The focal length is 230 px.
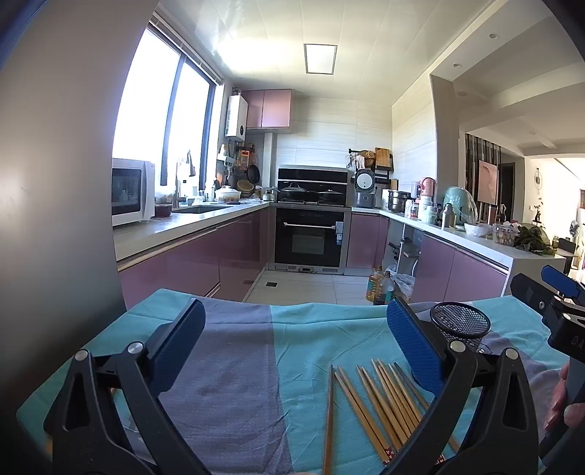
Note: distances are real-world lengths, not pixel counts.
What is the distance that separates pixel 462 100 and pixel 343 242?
249.7 cm

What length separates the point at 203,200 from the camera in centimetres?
207.4

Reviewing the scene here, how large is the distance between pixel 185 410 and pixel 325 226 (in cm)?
238.1

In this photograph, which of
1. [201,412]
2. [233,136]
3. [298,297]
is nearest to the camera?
[201,412]

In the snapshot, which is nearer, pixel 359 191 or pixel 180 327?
pixel 180 327

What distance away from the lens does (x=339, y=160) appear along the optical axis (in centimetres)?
285.9

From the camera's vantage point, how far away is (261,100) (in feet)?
8.225

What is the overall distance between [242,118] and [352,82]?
141.0cm

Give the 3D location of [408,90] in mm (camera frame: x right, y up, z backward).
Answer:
(1350, 1731, -2016)

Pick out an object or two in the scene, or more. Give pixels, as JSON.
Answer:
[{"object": "black wire-mesh cylindrical holder", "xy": [460, 320]}]

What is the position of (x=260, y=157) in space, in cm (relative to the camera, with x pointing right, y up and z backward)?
(-47.0, 105.6, -288.6)

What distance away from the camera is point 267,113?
2.540m

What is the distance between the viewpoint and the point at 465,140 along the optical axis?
2666 mm

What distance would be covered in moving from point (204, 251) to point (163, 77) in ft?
4.857

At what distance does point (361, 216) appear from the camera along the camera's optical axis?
7.904 feet

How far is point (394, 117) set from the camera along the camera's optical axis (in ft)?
8.490

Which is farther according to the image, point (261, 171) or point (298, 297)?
point (261, 171)

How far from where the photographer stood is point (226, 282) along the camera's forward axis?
4.315ft
